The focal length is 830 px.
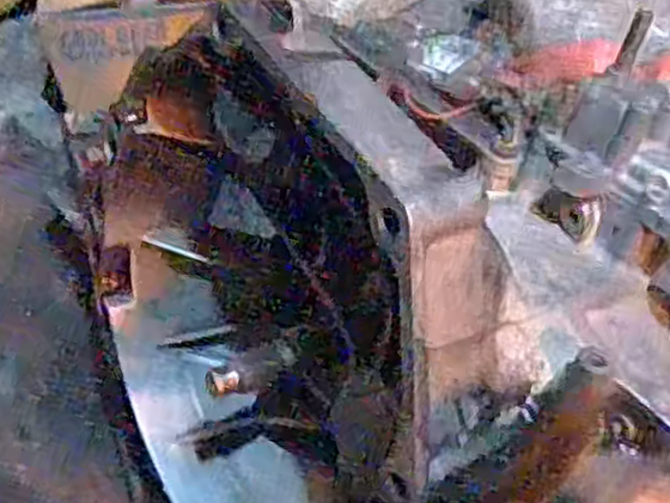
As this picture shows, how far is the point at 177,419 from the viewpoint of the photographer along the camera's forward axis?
648mm

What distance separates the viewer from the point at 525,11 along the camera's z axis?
959mm

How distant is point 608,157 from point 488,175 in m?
0.073

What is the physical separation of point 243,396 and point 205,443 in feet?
0.155

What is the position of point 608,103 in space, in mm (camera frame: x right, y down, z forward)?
(157, -85, 475)

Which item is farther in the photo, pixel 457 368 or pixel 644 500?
pixel 457 368

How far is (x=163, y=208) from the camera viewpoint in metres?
0.622

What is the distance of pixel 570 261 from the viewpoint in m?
0.476

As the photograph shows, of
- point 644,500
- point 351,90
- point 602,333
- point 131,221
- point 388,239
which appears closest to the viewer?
point 644,500

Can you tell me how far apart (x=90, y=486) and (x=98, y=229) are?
0.309 m

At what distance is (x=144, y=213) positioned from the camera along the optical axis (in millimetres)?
620

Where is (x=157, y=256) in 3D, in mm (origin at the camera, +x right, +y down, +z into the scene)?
(-135, 4, 632)

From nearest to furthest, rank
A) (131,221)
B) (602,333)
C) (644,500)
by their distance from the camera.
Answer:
(644,500), (602,333), (131,221)

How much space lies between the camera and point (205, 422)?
25.48 inches

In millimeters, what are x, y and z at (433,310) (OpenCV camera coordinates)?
(42, 25, 349)

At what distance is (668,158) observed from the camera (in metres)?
0.483

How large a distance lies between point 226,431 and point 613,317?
316mm

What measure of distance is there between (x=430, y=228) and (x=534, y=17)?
0.696 metres

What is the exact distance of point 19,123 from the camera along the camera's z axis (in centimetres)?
111.6

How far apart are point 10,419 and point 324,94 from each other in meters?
0.629

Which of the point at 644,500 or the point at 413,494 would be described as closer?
the point at 644,500

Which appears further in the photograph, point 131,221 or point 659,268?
point 131,221

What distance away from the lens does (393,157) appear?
1.138 feet
